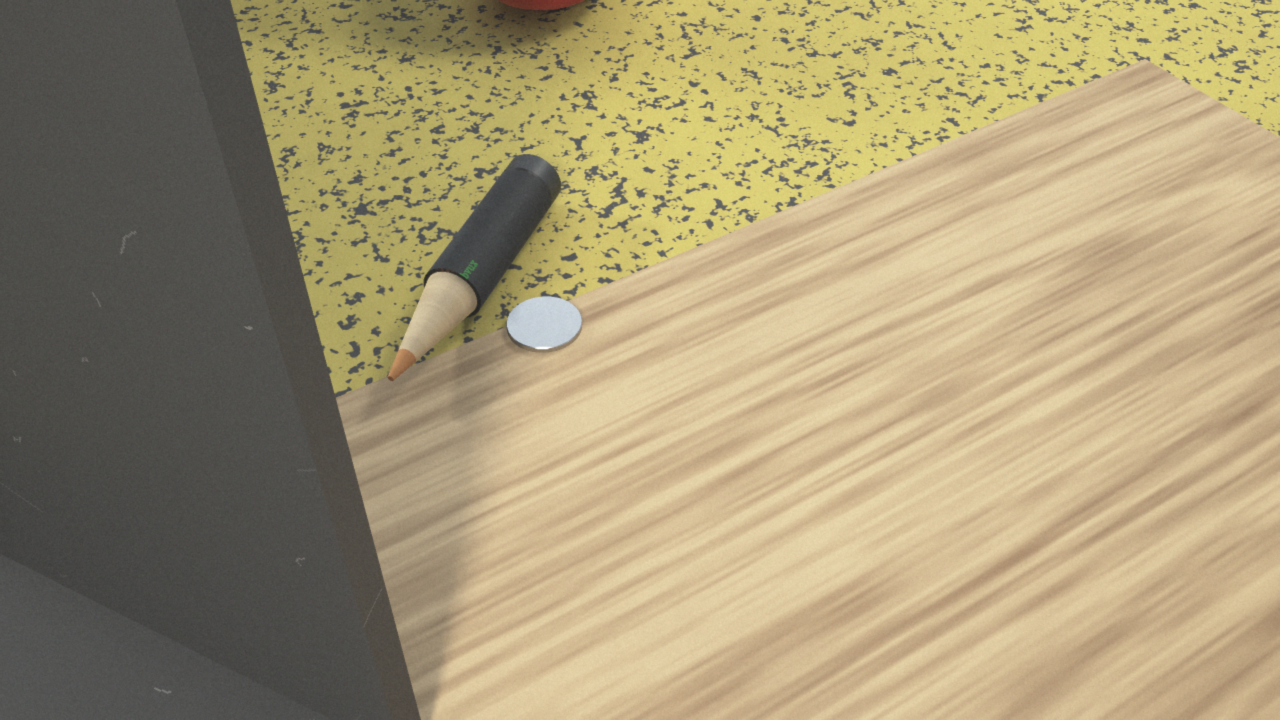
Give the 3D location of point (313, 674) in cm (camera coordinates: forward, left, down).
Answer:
(24.5, 6.5, 6.3)

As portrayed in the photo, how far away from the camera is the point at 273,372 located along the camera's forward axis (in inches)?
6.83

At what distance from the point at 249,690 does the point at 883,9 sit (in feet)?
1.15

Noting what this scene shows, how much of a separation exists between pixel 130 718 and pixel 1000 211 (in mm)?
285

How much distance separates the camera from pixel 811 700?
0.881 feet

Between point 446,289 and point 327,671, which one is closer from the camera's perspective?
point 327,671

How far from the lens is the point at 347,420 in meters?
0.33

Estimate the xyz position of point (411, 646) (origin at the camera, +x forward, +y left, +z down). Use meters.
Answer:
(0.278, 0.052, 0.065)

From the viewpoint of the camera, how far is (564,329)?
13.72 inches

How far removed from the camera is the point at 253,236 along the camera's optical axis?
6.12 inches

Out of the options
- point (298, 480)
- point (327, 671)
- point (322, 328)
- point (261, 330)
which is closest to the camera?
point (261, 330)

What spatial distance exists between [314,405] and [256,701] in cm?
10.9

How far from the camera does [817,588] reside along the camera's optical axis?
0.948ft

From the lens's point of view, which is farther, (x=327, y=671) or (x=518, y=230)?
(x=518, y=230)

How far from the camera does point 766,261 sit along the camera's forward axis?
0.37 m

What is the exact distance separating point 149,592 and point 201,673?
2.2cm

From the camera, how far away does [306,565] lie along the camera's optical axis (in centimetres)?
21.2

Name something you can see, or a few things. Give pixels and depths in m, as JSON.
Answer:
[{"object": "marker", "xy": [479, 254], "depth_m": 0.349}]
